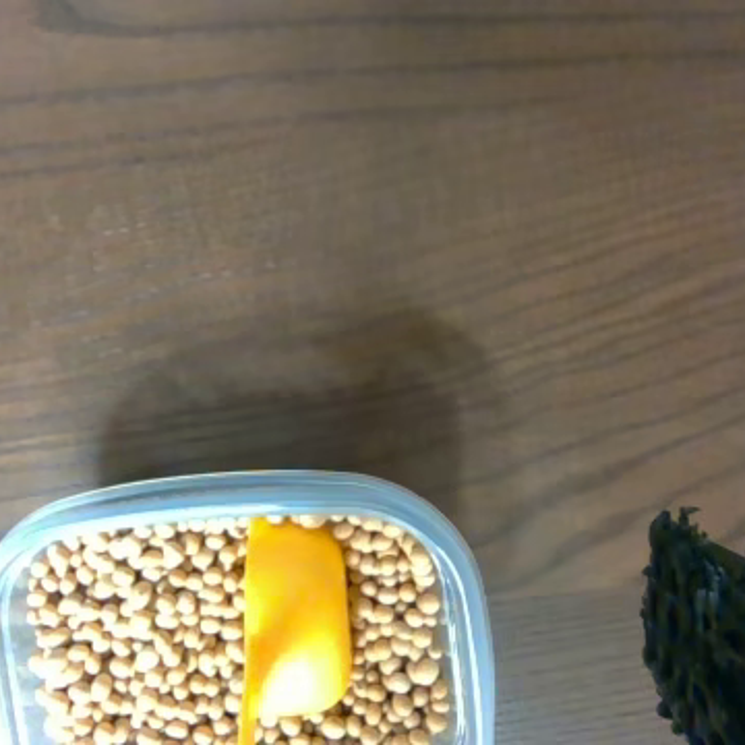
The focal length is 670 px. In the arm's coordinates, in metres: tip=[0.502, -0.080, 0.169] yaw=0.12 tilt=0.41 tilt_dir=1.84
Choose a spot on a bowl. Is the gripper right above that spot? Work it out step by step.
Bowl: pixel (261, 493)
Going straight down, the gripper lands at: (310, 474)
Offset right in the image ≈ -0.015 m
Offset up in the image ≈ -0.005 m
Image right, in the arm's axes = (cos(yaw), sin(yaw)) = (cos(0.12), sin(0.12)) = (0.993, 0.120)
Image up, in the arm's axes = (-sin(yaw), cos(yaw)) = (-0.120, 0.993)
Move = offset right × image right + offset up × image up = -0.015 × (0.993, 0.120) + (-0.005) × (-0.120, 0.993) = (-0.014, -0.007) m
New position = tip + move = (0.502, -0.080) + (-0.014, -0.007) = (0.488, -0.087) m
Distance to move = √((-0.014)² + (-0.007)²) = 0.016 m
Lined up (within 0.02 m)? 0.016 < 0.02, so yes
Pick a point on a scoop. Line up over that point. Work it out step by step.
Scoop: pixel (299, 628)
Going straight down, the gripper lands at: (310, 474)
Offset right in the image ≈ -0.004 m
Offset up in the image ≈ -0.047 m
Image right, in the arm's axes = (cos(yaw), sin(yaw)) = (cos(0.12), sin(0.12)) = (0.993, 0.120)
Image up, in the arm's axes = (-sin(yaw), cos(yaw)) = (-0.120, 0.993)
Move = offset right × image right + offset up × image up = -0.004 × (0.993, 0.120) + (-0.047) × (-0.120, 0.993) = (0.002, -0.047) m
New position = tip + move = (0.502, -0.080) + (0.002, -0.047) = (0.504, -0.127) m
Distance to move = √(0.002² + (-0.047)²) = 0.047 m
Already lined up (within 0.02 m)? 0.047 ≥ 0.02, so no
